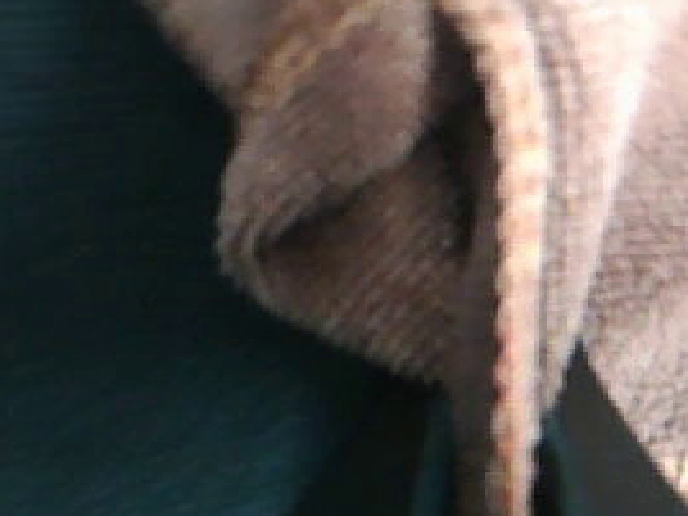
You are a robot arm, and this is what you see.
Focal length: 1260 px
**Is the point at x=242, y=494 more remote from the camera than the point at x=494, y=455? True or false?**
true

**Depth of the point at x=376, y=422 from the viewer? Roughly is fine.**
0.10 metres

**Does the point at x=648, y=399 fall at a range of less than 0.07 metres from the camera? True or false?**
false

